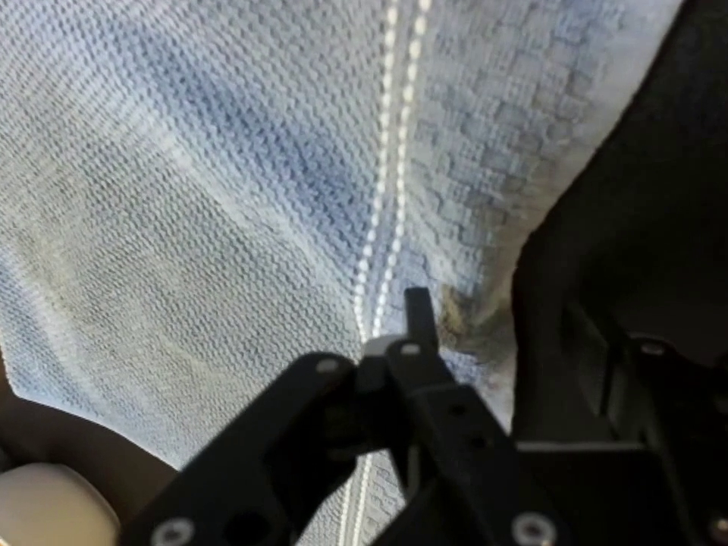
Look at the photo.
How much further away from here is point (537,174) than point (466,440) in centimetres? 6.1 cm.
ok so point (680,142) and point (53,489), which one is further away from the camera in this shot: Point (53,489).
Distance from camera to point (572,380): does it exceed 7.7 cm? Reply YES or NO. YES.
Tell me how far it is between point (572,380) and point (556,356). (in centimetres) 1.1 cm.
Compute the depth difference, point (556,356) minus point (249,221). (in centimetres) -3.0 cm.
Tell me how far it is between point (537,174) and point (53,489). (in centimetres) 50.5 cm.
